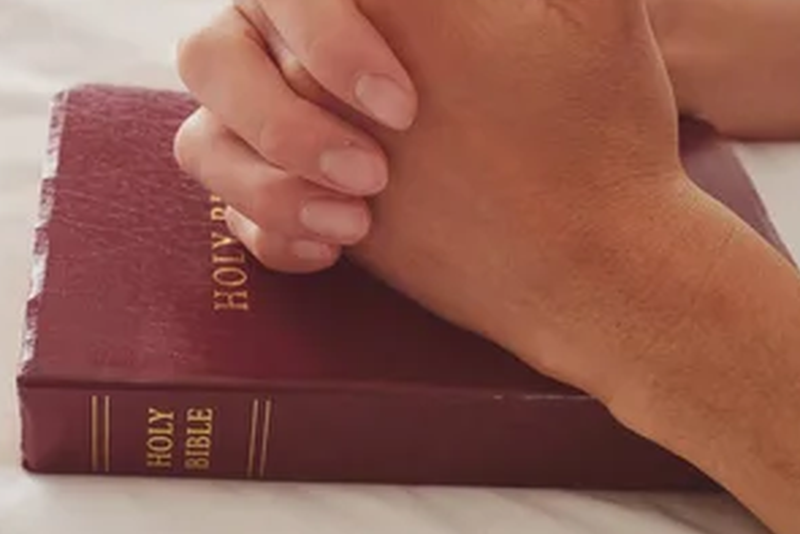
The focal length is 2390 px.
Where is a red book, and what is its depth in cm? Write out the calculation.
Position in the image: (277, 342)
Edge pixels: (33, 283), (706, 483)
Size in pixels = √((706 − 33)² + (483 − 283)²) = 702 px
Actual size ≈ 17.5 cm
Depth = focal length × actual size ÷ size in pixels = 2390 × 17.5 ÷ 702 = 59.6 cm
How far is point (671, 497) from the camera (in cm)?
60.5
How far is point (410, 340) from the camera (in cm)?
60.3
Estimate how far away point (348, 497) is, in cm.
59.5
